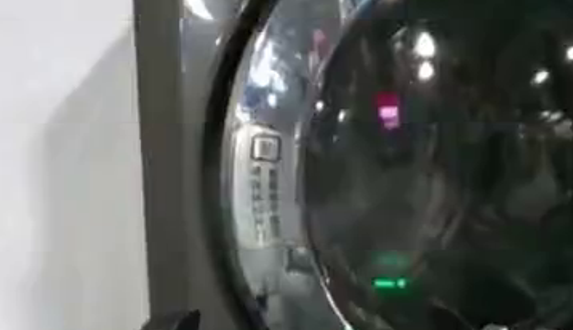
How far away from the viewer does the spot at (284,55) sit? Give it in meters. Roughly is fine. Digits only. 0.48
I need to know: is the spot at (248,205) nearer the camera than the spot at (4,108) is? yes
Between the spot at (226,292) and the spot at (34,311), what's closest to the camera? spot at (226,292)
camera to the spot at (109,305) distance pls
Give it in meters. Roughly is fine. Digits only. 1.25
